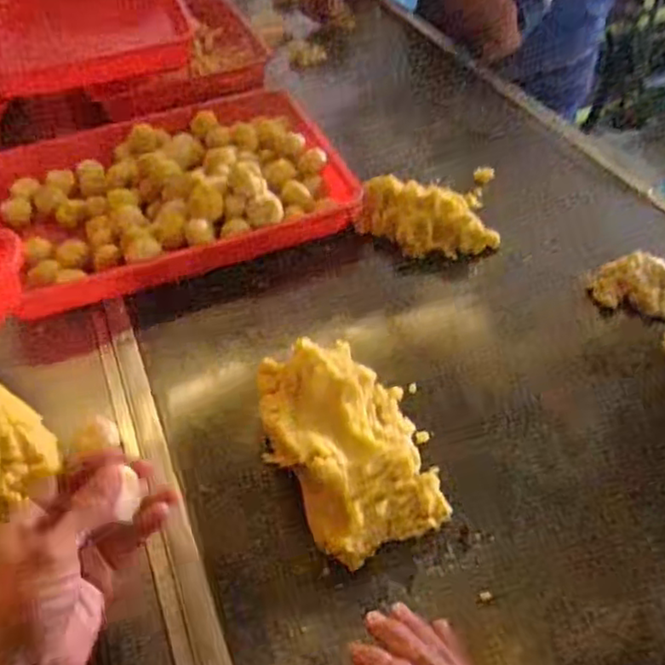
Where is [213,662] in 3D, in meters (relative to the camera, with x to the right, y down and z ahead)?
(-0.081, 0.224, 0.442)

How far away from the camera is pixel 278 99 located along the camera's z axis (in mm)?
978

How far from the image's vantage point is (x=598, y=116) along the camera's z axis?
2113mm

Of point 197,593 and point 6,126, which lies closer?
point 197,593

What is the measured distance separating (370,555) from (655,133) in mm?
1899

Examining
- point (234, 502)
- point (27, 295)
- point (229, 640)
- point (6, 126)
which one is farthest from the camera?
point (6, 126)

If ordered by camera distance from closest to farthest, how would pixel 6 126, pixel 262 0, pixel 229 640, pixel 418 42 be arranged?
pixel 229 640 < pixel 6 126 < pixel 418 42 < pixel 262 0

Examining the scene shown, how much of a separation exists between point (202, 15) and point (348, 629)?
969 millimetres

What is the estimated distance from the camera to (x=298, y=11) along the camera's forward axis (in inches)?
45.36

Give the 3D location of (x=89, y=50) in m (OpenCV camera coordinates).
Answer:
(-0.375, -0.435, 1.036)

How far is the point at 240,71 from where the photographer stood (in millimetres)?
984

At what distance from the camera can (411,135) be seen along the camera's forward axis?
3.710 feet

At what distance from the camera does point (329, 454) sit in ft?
1.569

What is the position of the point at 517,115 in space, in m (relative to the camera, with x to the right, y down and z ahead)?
(0.260, -0.305, 0.959)

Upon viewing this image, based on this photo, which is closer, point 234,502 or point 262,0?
point 234,502

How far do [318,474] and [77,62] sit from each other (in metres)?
0.837

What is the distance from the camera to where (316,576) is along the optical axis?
483mm

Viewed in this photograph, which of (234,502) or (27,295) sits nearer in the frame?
(234,502)

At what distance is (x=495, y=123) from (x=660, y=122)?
1224 mm

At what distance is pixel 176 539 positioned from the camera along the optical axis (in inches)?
19.64

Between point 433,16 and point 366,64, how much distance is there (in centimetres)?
14.8

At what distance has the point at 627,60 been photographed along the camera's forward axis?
199.7 centimetres

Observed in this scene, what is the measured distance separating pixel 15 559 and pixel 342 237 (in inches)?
18.44
